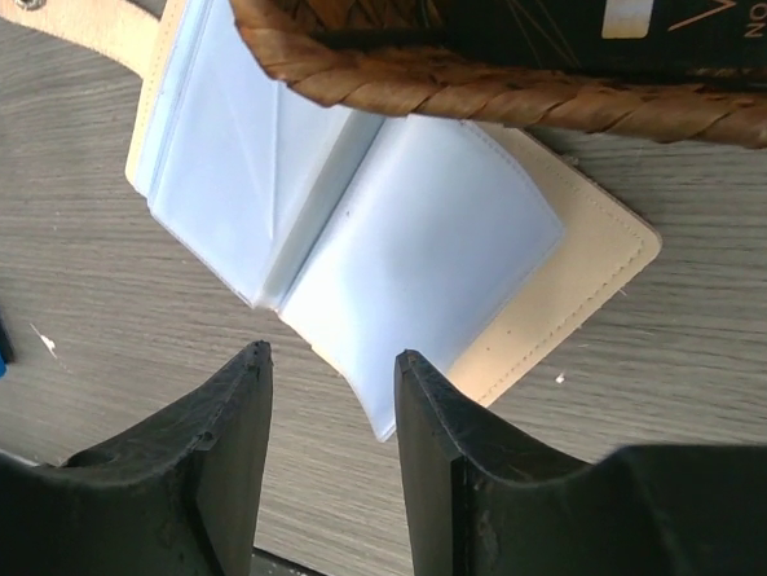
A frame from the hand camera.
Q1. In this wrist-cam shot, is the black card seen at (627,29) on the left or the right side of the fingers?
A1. right

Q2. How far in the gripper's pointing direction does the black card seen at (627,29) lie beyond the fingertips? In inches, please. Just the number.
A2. 1.2

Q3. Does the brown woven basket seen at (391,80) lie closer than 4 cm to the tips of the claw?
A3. no

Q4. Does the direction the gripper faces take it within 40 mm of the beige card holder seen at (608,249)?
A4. no

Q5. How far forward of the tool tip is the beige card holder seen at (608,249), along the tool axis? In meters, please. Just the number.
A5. 0.017

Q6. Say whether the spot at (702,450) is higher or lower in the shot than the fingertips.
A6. lower

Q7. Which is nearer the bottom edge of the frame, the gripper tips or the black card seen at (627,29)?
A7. the gripper tips

